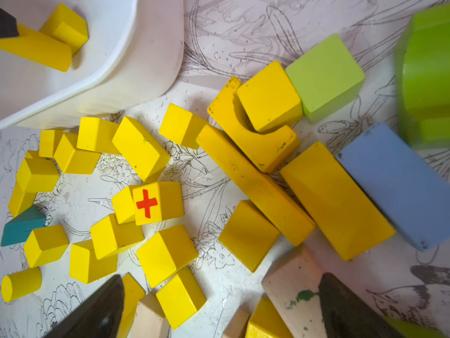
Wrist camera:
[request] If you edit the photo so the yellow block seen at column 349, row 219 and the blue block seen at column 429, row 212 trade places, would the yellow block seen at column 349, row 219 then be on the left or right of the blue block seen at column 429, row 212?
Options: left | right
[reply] right
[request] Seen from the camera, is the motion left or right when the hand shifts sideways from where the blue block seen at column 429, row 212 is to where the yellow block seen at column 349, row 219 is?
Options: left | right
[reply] left
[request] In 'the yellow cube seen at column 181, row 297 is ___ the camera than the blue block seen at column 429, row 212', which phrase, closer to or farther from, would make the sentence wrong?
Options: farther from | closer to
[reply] closer to
